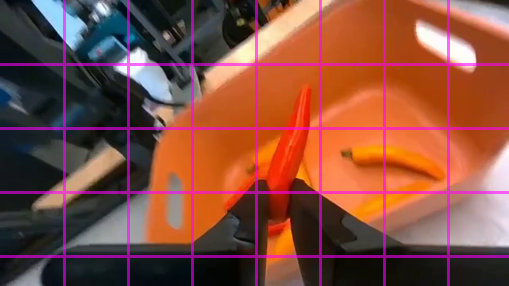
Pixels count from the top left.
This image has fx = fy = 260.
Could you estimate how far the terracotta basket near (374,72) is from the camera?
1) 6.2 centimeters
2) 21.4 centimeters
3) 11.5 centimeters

2) 21.4 centimeters

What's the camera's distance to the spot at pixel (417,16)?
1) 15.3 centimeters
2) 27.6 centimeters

1) 15.3 centimeters

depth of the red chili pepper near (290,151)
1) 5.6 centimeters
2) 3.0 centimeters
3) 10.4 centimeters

3) 10.4 centimeters

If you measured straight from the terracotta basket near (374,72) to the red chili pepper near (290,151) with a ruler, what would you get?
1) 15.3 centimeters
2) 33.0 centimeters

1) 15.3 centimeters

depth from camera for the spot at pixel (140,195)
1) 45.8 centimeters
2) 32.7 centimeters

2) 32.7 centimeters

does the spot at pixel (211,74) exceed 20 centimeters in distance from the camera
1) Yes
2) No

1) Yes

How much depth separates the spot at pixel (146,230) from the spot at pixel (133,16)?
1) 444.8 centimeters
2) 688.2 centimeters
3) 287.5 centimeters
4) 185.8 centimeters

4) 185.8 centimeters

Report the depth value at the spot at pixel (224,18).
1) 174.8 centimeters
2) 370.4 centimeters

1) 174.8 centimeters

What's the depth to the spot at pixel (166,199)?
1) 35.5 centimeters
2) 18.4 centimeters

2) 18.4 centimeters

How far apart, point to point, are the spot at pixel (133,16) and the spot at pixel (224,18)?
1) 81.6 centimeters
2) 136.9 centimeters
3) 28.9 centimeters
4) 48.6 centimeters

1) 81.6 centimeters

